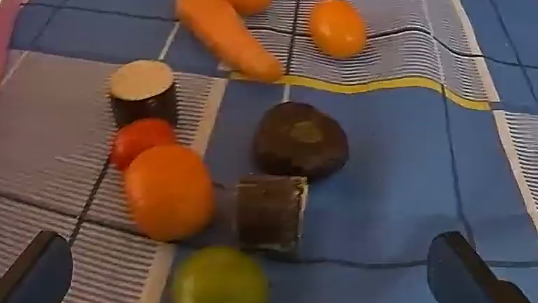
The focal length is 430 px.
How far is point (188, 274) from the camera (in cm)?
13.9
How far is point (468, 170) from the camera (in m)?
0.198
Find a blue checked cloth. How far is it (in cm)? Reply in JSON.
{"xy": [529, 101], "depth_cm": 23.5}
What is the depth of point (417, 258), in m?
0.163
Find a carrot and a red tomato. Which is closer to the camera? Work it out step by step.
Carrot: at (205, 12), depth ≈ 25.9 cm
Red tomato: at (138, 136), depth ≈ 18.9 cm
Depths: 18.9 < 25.9
Answer: red tomato
